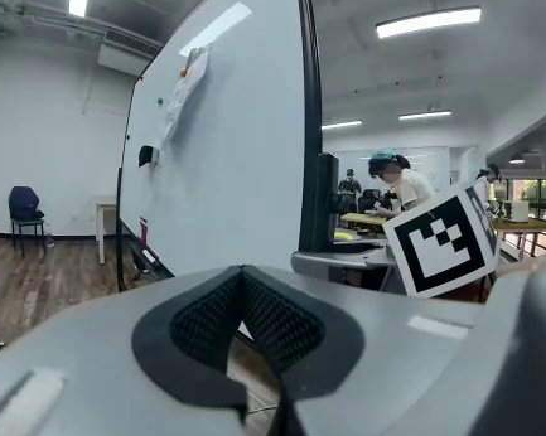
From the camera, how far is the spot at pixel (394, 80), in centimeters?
322.0 centimeters
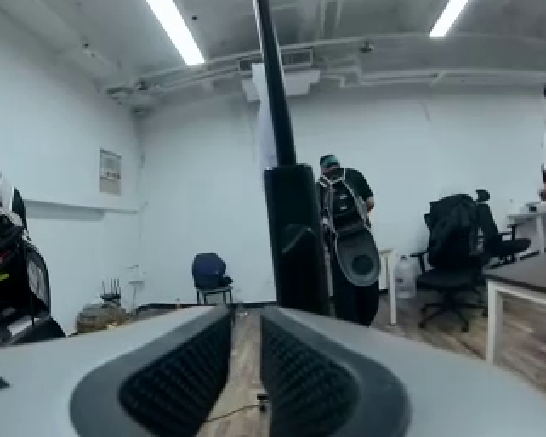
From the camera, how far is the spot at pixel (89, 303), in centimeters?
243.7 centimeters
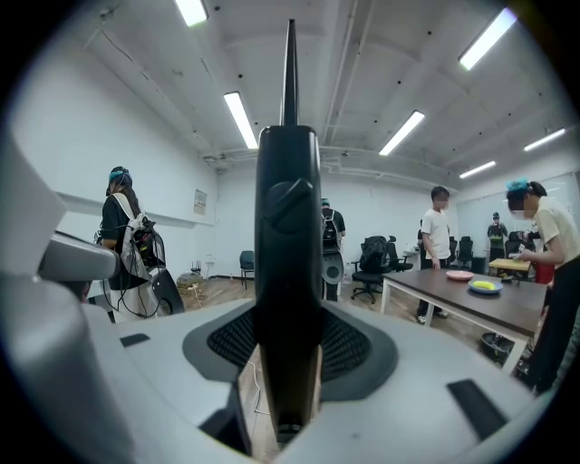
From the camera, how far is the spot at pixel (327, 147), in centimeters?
238.5 centimeters
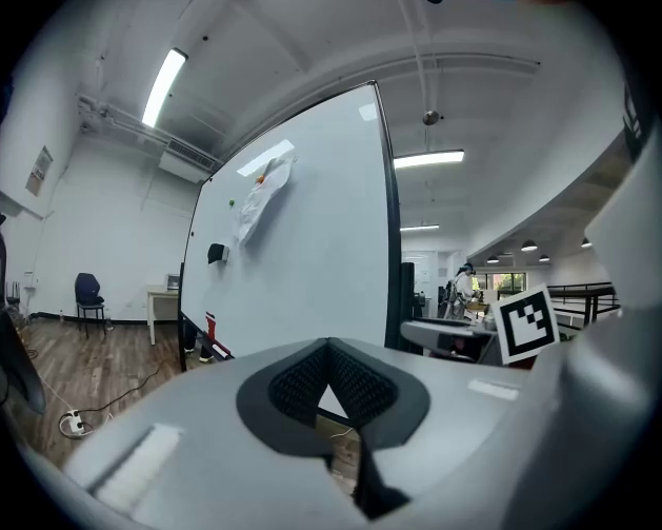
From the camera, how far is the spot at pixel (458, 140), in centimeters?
184.5 centimeters
